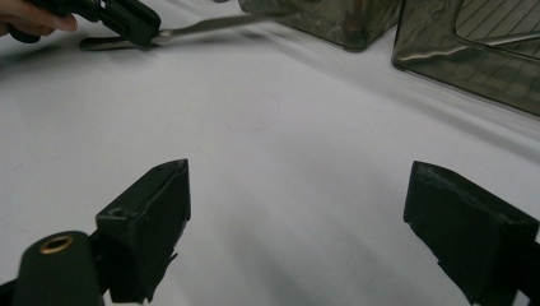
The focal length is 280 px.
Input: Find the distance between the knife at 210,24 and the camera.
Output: about 0.264 m
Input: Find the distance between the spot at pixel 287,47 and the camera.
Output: about 0.228 m
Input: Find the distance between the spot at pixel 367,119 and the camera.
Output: about 0.165 m
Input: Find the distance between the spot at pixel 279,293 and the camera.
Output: about 0.113 m
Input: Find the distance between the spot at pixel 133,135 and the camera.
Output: about 0.190 m
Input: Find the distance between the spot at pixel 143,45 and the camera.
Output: about 0.255 m
